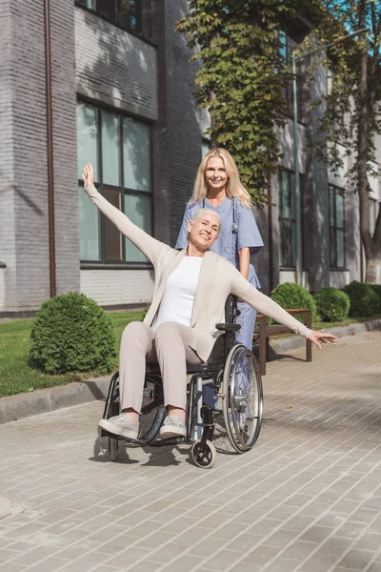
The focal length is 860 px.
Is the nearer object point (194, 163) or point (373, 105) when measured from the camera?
point (194, 163)

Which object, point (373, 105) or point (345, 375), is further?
point (373, 105)

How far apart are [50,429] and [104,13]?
45.4 ft

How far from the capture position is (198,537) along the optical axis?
12.8 ft

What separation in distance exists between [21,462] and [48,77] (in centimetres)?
1159

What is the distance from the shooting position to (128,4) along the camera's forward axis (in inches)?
784

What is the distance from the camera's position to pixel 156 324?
227 inches

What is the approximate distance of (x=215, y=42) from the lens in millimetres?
16422

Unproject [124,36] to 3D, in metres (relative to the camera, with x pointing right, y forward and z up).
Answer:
(-1.50, 19.44, 5.63)

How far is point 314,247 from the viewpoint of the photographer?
108 feet

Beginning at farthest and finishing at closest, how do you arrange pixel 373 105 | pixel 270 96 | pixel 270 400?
pixel 373 105, pixel 270 96, pixel 270 400

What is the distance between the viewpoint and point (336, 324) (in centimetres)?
1809

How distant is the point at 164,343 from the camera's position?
5355 mm

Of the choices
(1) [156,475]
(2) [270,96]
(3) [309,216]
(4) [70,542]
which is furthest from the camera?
(3) [309,216]

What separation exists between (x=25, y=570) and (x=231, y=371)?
2.37 m

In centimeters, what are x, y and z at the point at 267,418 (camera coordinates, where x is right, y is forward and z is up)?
(65, 730, -113)

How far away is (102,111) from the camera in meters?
18.5

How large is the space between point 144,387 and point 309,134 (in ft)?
91.0

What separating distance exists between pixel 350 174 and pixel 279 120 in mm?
19623

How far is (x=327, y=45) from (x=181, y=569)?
2044cm

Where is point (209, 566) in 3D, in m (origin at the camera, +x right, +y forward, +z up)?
(0.08, 3.50, -1.14)

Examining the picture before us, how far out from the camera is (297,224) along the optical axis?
25312 mm

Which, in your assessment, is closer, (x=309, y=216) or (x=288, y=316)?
(x=288, y=316)
